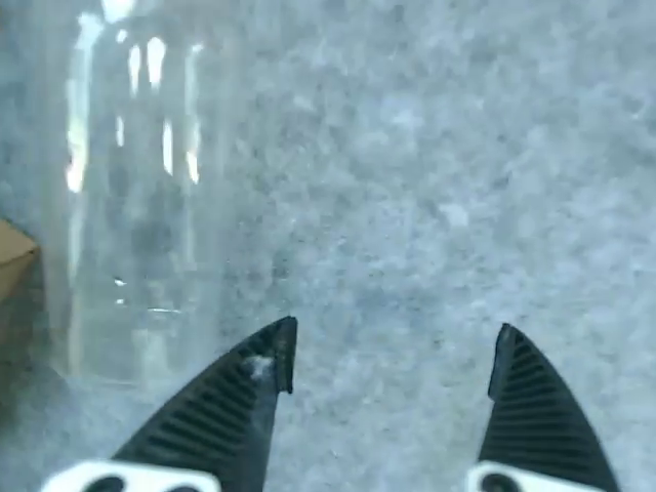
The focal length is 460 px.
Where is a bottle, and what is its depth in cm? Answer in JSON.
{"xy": [141, 105], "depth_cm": 12.5}
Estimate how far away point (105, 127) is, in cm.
12.8
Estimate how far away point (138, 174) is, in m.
0.132
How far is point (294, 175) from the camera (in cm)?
12.9
